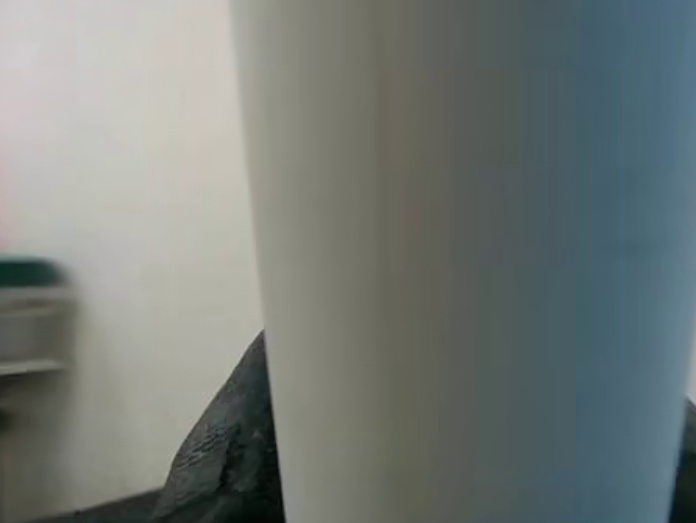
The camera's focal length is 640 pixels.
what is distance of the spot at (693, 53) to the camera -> Around 5.3 centimeters
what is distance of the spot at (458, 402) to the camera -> Around 6.0 centimeters
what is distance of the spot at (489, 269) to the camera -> Around 5.6 centimeters
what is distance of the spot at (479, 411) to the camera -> Around 6.0 centimeters
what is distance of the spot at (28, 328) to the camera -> Around 91.8 centimeters
